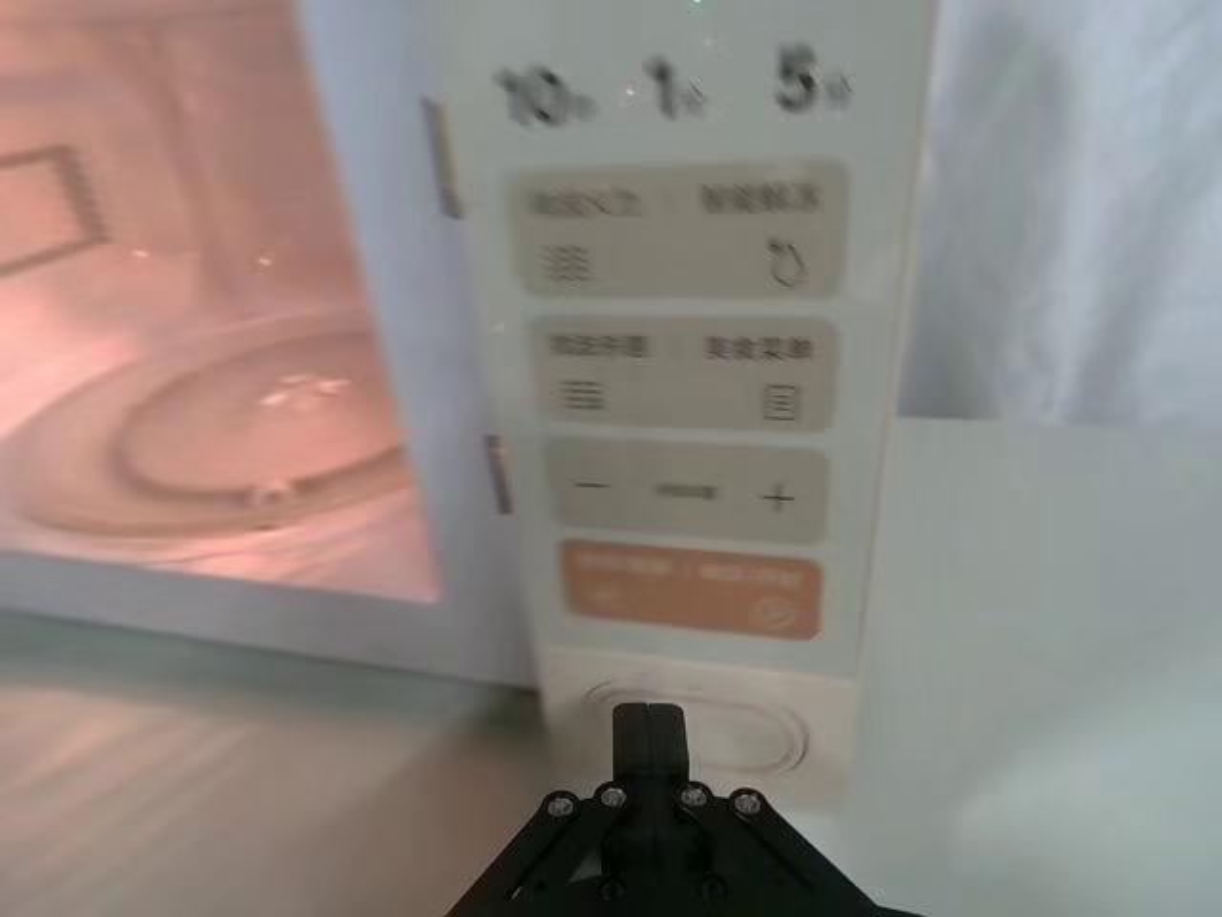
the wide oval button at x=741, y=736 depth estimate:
19.0 cm
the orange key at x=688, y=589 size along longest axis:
5.8 cm
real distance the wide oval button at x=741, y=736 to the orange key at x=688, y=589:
4.9 cm
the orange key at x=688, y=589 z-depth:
16.8 cm
